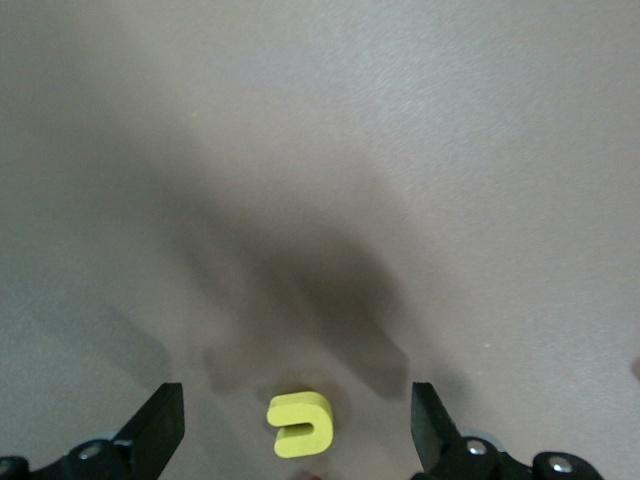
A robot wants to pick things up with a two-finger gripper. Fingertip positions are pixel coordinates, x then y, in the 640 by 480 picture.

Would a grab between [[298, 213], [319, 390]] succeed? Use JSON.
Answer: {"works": false, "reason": "misses"}

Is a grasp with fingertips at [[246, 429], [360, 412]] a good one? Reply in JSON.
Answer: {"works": true}

